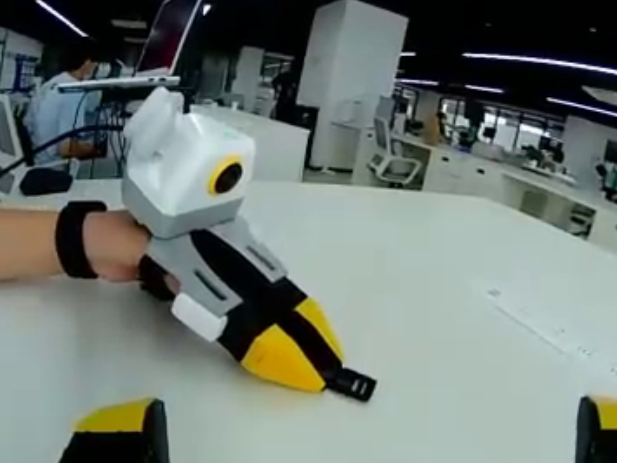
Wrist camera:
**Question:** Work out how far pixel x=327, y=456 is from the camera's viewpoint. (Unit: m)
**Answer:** ~0.157m

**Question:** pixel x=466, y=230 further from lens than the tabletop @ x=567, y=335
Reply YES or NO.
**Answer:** YES

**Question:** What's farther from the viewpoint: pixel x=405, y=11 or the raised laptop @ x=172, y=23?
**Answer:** pixel x=405, y=11

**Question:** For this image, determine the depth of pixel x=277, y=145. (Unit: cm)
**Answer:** ~211.7cm

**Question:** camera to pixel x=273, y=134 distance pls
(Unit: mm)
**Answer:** ~2098mm

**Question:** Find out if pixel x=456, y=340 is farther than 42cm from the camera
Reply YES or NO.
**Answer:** NO

